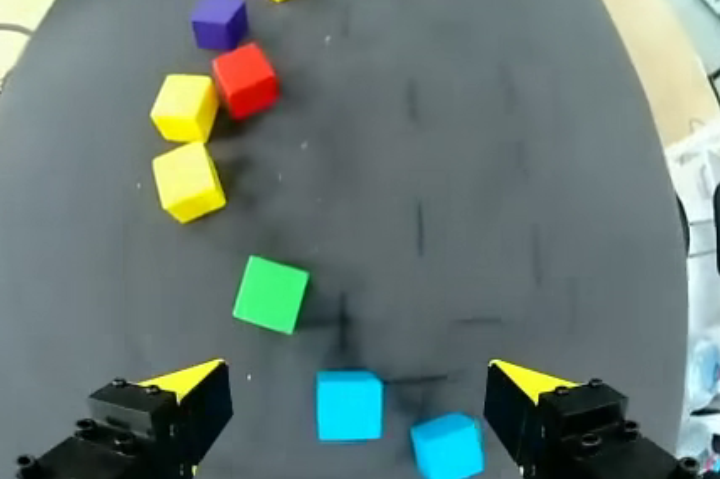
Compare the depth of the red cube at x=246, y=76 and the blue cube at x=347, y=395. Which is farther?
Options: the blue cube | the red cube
the red cube

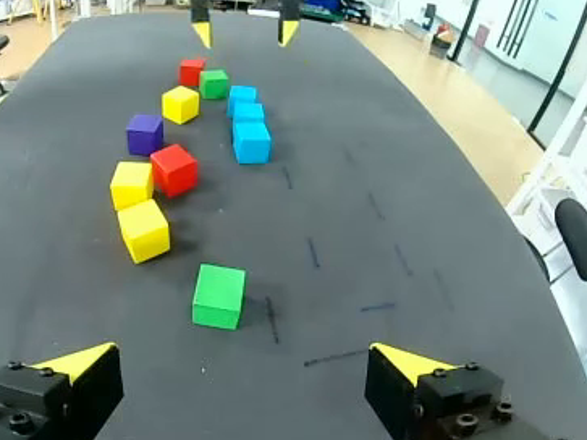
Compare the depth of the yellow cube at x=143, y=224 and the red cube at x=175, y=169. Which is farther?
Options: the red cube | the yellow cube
the red cube

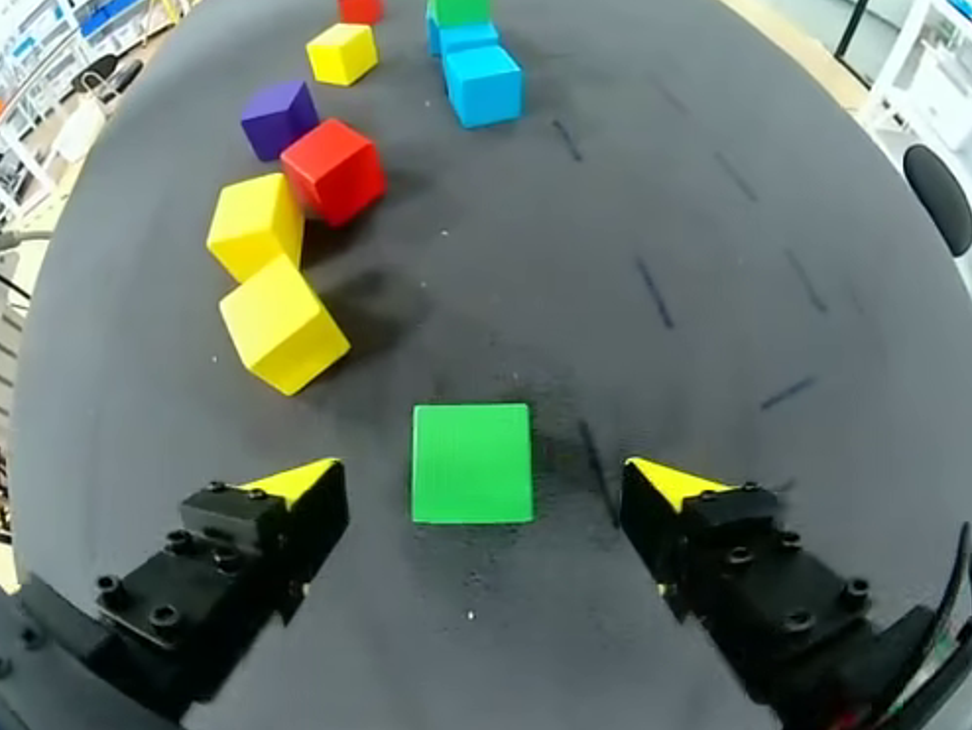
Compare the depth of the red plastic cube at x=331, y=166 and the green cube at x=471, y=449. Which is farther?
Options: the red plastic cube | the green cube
the red plastic cube

